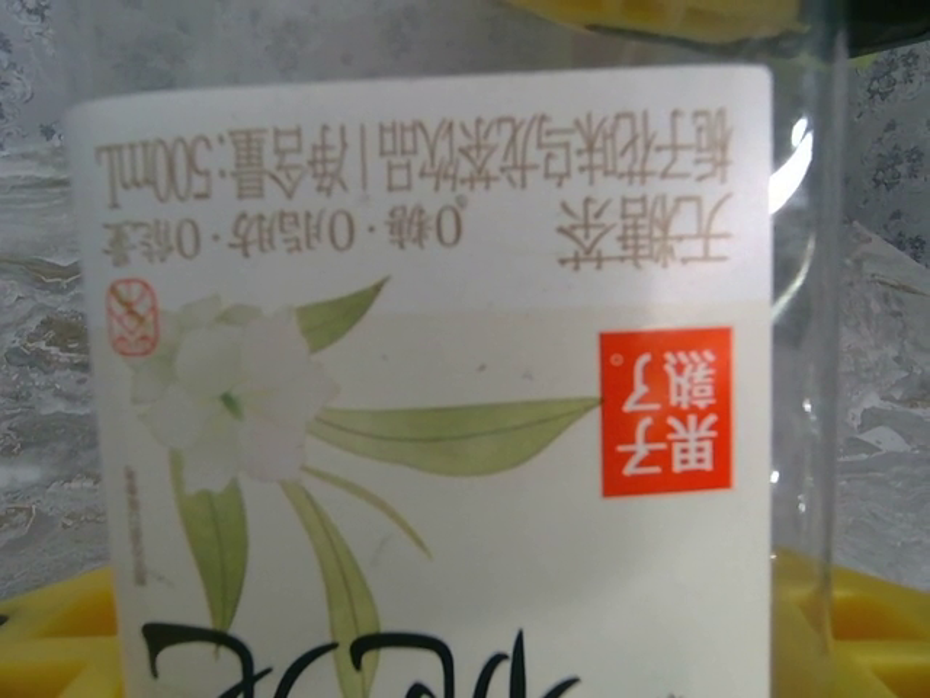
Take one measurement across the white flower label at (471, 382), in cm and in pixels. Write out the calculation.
Real size ≈ 6.0 cm
Opposite edges: (96, 382), (769, 382)
Apparent size = 769 - 96 = 673 px
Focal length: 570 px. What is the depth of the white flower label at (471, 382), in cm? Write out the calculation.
Distance from the camera = focal length * real size / apparent size = 570 * 6.0 / 673 = 5.1 cm
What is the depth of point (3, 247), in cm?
34.4
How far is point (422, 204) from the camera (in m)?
0.048
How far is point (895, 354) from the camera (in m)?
0.427
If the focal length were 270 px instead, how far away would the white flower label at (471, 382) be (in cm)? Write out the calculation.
Distance from the camera = focal length * real size / apparent size = 270 * 6.0 / 673 = 2.4 cm
